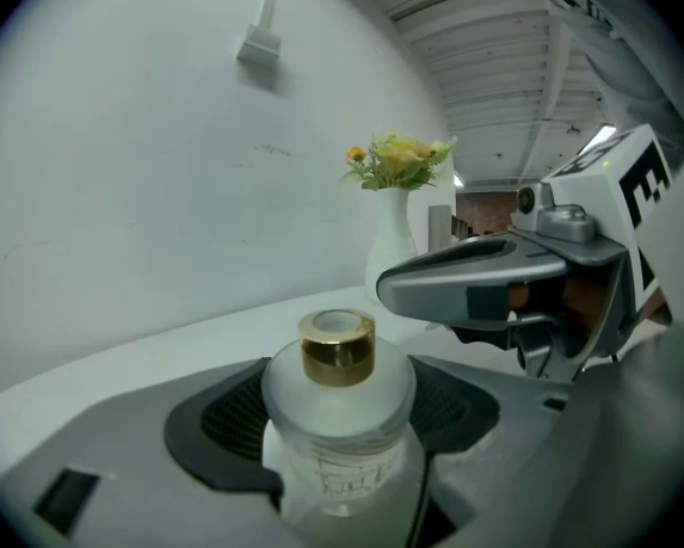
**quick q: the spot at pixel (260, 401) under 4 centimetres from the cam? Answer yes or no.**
No.

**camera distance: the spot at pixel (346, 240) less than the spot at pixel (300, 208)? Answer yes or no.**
No.

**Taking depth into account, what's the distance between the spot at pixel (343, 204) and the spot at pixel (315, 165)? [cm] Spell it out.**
Thirteen centimetres.

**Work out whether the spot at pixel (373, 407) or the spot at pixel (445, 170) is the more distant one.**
The spot at pixel (445, 170).

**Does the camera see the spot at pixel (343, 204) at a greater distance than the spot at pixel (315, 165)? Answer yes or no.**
Yes.

